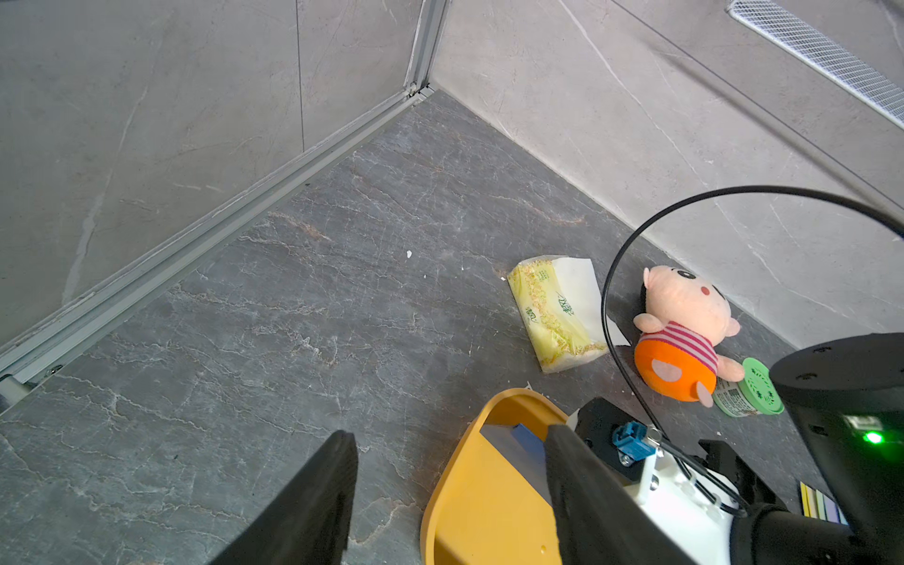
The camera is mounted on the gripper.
Please provide the x, y, z coordinates, in cm, of the yellow tissue pack in a frame centered at the closed fingertips of the gripper and aligned with the camera (x right, y down, z forward).
(12.6, -3.3, 29.3)

Report x, y, z in cm for the plush doll, relative to the camera, with axes x right, y down, z forward.
(29.9, 6.3, 40.4)

